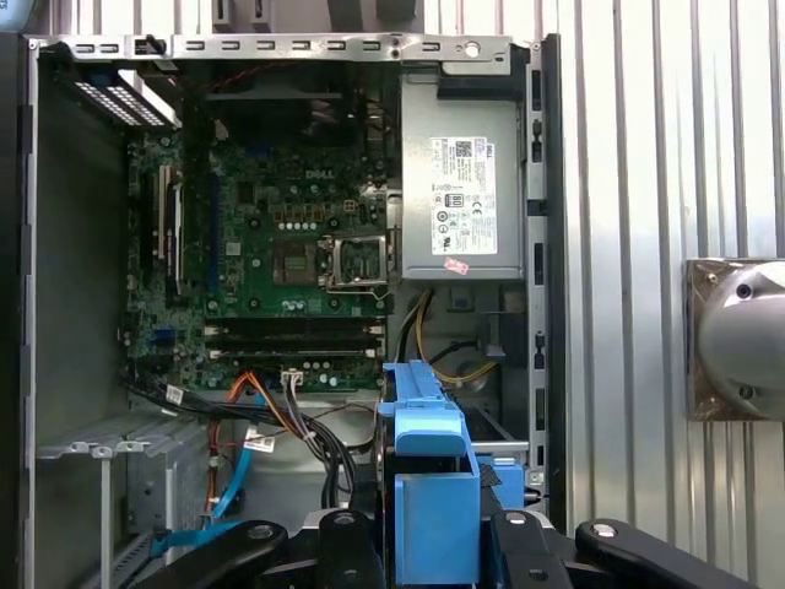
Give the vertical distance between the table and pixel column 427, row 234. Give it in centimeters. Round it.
16
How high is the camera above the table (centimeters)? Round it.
47
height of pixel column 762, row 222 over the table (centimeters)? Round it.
0
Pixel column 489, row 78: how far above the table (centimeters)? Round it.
17
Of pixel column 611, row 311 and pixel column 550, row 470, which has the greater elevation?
pixel column 550, row 470
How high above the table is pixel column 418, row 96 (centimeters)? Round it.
16
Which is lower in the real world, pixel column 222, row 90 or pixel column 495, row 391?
pixel column 495, row 391
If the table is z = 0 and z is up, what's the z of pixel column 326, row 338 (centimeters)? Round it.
2
